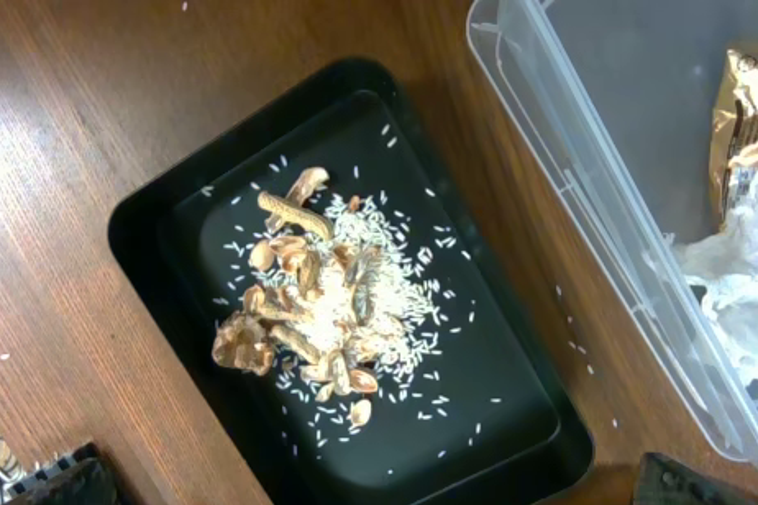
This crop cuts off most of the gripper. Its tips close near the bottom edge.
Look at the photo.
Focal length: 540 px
wrist cam says up or down from the gripper axis for the shallow black tray at (379,497)?
(A) up
(B) down
Answer:
(B) down
Along the gripper's forward direction, how far do the fingertips have left to the shallow black tray at (379,497)?
(A) 9.3 centimeters
(B) 4.4 centimeters
(C) 19.5 centimeters
(D) 2.1 centimeters
Answer:
(C) 19.5 centimeters
How much do the fingers need to go left or right to get in line with the shallow black tray at (379,497)?
Answer:
0.1 centimeters right.
